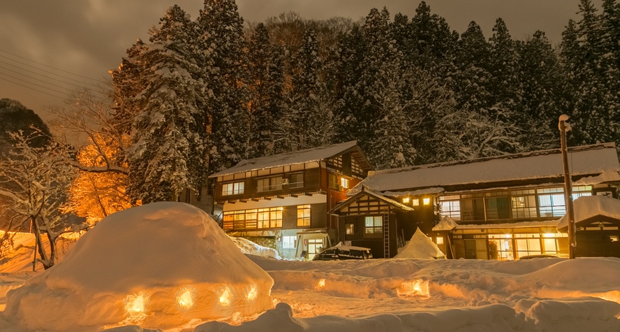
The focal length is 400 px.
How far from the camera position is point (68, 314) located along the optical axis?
835cm

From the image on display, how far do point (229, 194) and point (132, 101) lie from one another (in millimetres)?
12749

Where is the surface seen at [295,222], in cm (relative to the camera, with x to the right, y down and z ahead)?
(-125, 493, 3497)

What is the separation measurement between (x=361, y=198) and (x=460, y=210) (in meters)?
7.11

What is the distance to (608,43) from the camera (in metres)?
36.1

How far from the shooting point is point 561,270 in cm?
1236

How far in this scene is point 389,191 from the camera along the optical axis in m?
31.2

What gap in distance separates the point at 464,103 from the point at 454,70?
14.4 ft

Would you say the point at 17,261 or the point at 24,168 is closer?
the point at 24,168

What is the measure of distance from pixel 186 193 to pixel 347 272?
25706 millimetres

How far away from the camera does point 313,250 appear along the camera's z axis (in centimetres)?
3334

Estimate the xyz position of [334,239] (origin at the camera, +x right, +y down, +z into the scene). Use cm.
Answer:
(199, 605, 3306)

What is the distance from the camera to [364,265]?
18453mm

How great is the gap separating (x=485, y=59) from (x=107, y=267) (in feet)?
147

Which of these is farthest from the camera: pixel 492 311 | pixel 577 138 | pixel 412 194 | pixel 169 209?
pixel 577 138

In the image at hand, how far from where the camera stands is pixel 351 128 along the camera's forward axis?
44.6 meters

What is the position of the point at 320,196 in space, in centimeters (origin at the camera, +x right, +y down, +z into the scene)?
(92, 262, 3422)

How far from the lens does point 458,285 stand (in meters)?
13.5

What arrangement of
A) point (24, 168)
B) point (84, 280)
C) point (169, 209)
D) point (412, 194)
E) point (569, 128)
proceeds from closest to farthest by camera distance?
point (84, 280) < point (169, 209) < point (569, 128) < point (24, 168) < point (412, 194)

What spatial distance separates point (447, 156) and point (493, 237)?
11.7 metres

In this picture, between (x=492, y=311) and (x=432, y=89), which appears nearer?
(x=492, y=311)

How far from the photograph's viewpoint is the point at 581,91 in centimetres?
3659

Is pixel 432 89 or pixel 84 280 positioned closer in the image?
pixel 84 280
